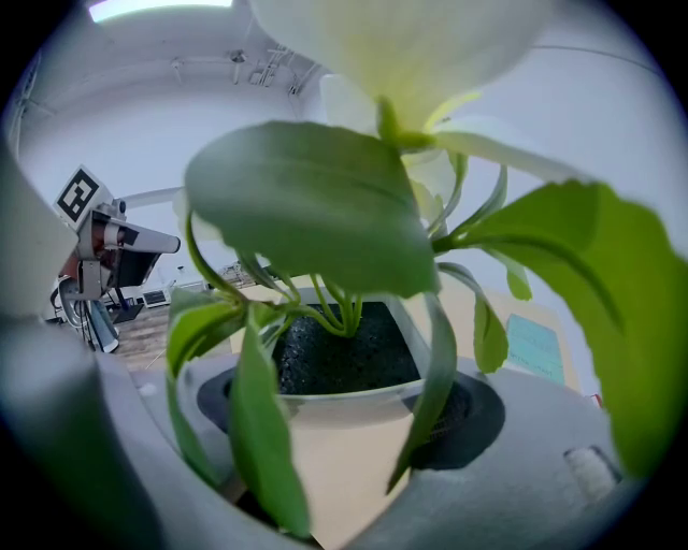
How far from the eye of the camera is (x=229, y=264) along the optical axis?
1.982 meters

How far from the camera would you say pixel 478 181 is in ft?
1.956

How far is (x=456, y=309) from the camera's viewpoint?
468 mm

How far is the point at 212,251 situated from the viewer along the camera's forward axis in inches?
71.33

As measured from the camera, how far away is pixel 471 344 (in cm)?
30.5

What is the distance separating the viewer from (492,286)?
25.02 inches

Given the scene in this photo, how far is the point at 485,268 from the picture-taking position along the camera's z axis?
2.171 ft

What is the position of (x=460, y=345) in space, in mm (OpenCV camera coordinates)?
(270, 172, 311)

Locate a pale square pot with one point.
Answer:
(344,392)

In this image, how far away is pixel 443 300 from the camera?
0.531 m
